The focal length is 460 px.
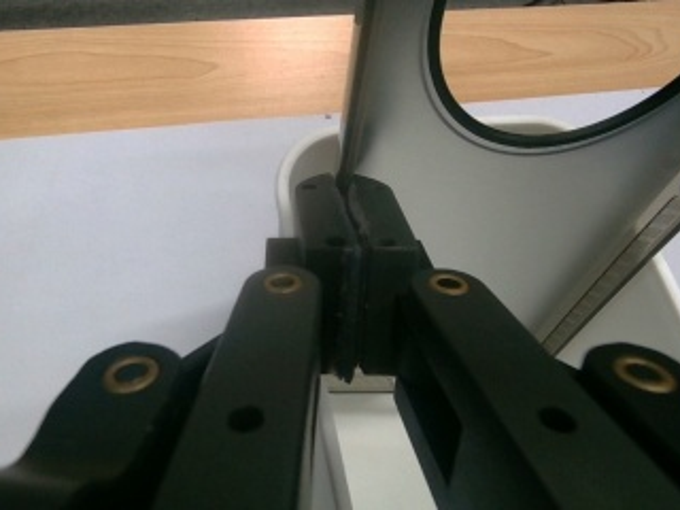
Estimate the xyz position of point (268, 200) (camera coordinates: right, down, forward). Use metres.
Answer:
(-0.034, -0.026, 0.219)

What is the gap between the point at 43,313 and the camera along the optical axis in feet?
0.590

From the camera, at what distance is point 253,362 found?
0.202 feet

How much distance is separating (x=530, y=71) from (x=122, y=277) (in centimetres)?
28.6

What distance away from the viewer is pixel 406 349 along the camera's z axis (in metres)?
0.086

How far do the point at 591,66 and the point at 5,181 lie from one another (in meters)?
0.364

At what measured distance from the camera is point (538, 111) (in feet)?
0.895

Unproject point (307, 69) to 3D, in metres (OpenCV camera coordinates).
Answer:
(-0.021, -0.115, 0.285)

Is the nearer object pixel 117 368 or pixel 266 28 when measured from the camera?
pixel 117 368

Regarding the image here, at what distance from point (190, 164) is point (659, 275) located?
18.9cm

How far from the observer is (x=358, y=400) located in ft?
0.611

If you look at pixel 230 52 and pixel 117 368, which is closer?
pixel 117 368

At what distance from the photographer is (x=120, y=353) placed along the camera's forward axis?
0.065 metres

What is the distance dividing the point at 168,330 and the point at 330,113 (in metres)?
0.141

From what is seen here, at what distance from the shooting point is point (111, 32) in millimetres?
272

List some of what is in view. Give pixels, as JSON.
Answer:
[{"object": "flat grey metal plate", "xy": [538, 200]}]

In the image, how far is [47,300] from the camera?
0.598 feet
